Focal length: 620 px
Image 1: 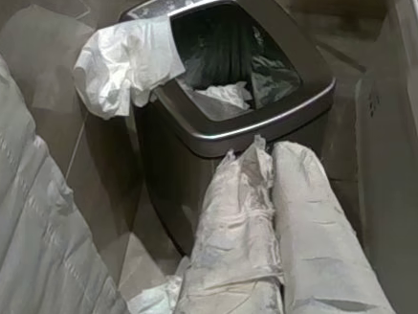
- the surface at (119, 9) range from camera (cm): 75.8
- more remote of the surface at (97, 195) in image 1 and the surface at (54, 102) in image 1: surface at (97, 195) in image 1
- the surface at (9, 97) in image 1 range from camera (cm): 23.9
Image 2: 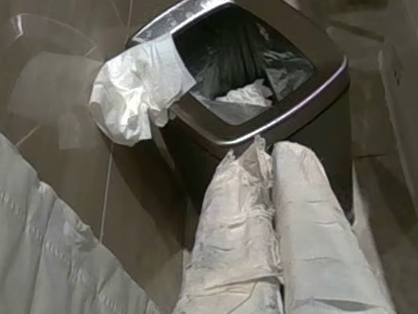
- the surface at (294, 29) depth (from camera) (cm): 68.6
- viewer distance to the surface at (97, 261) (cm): 30.2
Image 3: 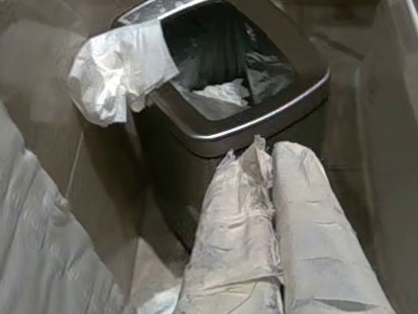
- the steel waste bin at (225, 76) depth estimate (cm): 82.7
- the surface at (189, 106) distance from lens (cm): 63.9
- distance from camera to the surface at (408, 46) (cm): 51.4
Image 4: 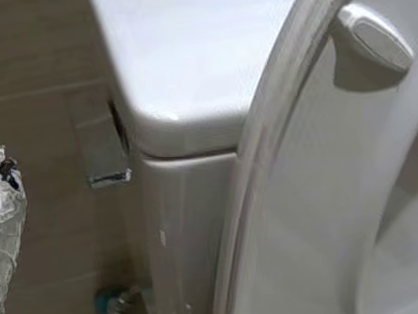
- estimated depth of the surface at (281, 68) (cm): 28.5
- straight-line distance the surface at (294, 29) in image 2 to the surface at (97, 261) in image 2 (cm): 45.4
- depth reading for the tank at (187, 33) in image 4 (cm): 37.5
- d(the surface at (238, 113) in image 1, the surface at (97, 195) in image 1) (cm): 19.1
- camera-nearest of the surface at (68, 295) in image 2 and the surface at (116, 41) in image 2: surface at (68, 295) in image 2
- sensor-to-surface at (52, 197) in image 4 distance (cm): 72.0
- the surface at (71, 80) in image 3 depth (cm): 61.0
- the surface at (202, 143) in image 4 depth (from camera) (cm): 33.3
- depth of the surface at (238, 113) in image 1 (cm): 69.6
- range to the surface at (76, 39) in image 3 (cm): 63.4
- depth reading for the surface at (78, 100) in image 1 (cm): 63.2
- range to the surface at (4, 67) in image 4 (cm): 58.5
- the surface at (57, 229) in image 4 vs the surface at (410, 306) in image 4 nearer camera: surface at (410, 306) in image 4
